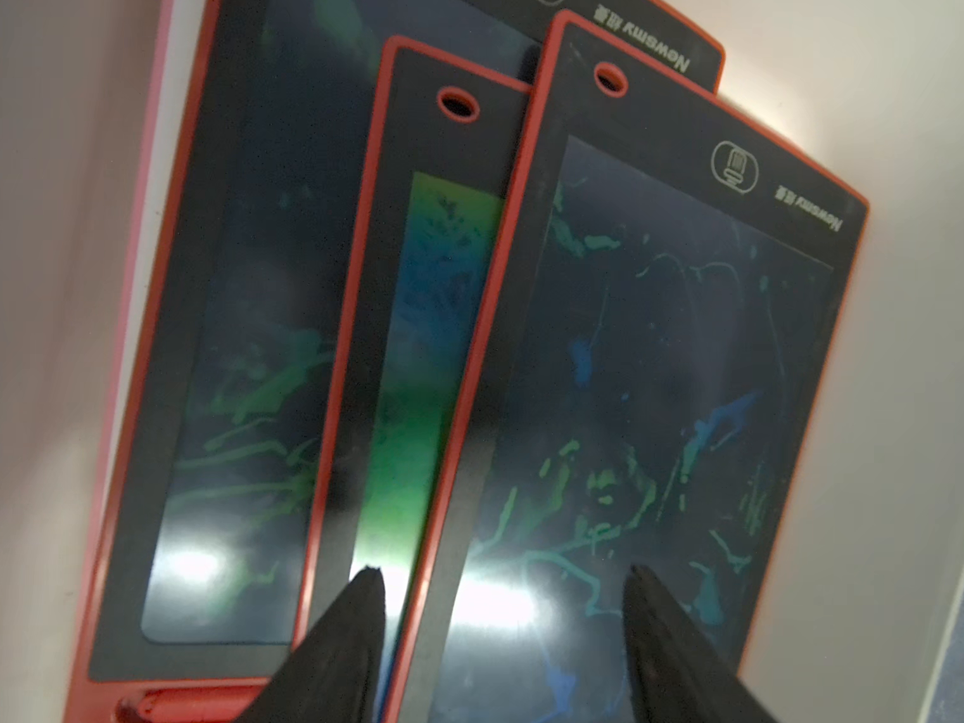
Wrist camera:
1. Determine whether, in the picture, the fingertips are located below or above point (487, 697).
above
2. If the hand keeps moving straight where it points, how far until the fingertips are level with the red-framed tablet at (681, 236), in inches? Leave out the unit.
2.9
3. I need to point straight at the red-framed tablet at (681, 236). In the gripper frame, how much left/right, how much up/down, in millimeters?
right 59, up 58
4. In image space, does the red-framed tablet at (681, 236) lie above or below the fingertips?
above
